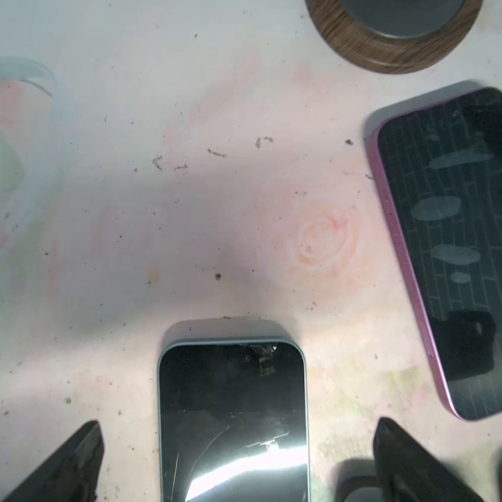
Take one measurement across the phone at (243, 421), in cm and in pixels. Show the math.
True size ~ 7.1 cm
Opposite edges: (159, 424), (306, 419)
Size in the image = sqrt((306 - 159)**2 + (424 - 419)**2) = 147 px
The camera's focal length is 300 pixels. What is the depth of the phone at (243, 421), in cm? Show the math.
Distance = focal length * true size / size in the image = 300 * 7.1 / 147 = 14.5 cm
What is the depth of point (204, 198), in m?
0.157
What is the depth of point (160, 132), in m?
0.158
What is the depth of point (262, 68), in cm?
16.0
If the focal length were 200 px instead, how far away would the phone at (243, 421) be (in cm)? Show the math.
Distance = focal length * true size / size in the image = 200 * 7.1 / 147 = 9.7 cm
